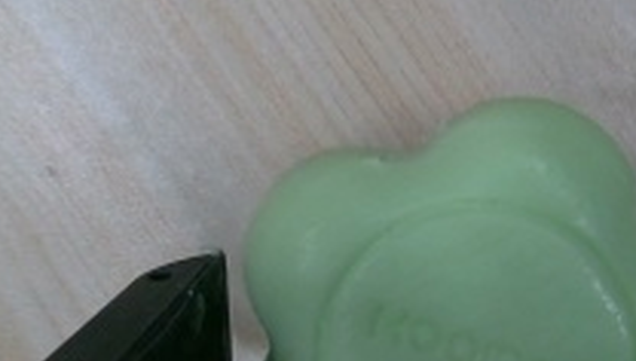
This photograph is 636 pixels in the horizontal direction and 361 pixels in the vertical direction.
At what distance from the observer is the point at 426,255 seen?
0.255 ft

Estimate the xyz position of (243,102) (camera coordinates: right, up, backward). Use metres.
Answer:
(-0.012, 0.013, -0.115)

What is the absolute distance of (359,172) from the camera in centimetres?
8.4

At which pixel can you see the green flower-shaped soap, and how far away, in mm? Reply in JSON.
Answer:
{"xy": [472, 341], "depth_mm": 76}

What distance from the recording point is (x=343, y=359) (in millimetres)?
79

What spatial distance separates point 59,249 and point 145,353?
0.06 m

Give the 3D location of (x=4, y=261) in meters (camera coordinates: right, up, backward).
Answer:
(-0.053, -0.014, -0.121)

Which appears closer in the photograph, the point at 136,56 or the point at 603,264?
the point at 603,264

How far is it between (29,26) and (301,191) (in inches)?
2.43

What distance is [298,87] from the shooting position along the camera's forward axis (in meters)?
0.11

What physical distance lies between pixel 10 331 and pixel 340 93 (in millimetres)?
70

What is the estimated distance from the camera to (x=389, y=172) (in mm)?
82

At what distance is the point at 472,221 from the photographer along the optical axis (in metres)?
0.08

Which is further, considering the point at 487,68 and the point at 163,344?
the point at 487,68

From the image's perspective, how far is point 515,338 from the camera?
0.07 meters

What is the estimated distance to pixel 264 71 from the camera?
0.11 m

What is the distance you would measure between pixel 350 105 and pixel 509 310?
1.93 inches
